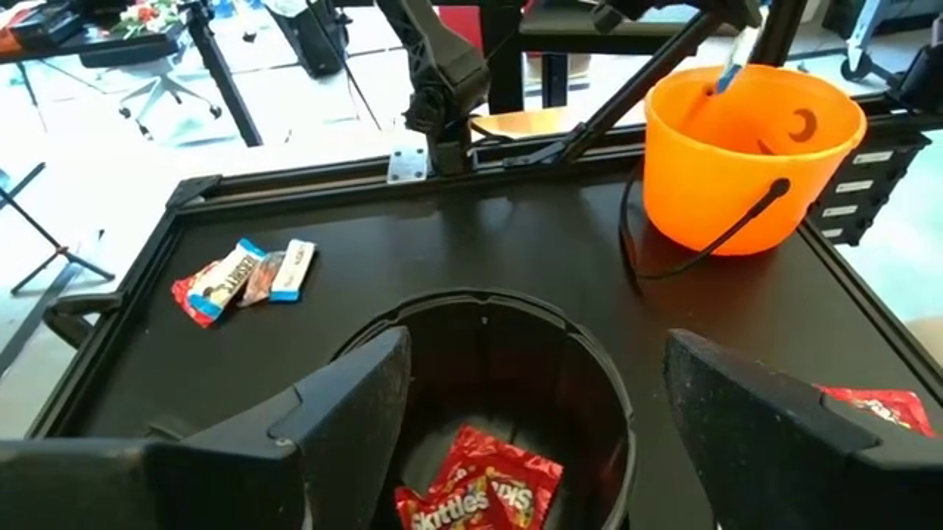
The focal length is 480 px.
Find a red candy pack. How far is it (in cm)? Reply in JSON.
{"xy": [522, 473], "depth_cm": 34.4}
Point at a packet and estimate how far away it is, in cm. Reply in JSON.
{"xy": [257, 292], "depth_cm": 50.1}
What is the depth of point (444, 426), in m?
0.369
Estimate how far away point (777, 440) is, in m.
0.068
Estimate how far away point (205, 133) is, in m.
2.585
